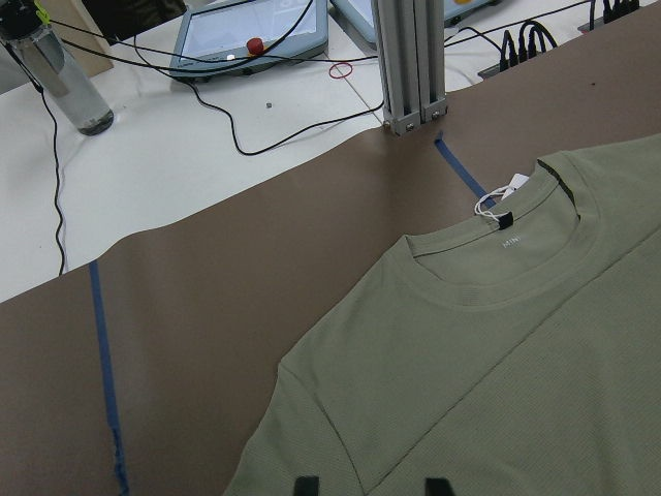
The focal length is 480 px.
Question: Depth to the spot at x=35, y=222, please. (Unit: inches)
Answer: 29.6 inches

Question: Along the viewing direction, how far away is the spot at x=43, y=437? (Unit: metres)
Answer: 0.422 metres

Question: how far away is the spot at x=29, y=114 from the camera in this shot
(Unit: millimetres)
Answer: 942 millimetres

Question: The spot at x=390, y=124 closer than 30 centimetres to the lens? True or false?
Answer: False

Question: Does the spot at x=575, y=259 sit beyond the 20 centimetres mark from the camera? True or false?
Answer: True

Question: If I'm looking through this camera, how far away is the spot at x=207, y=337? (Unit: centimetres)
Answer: 44.6 centimetres

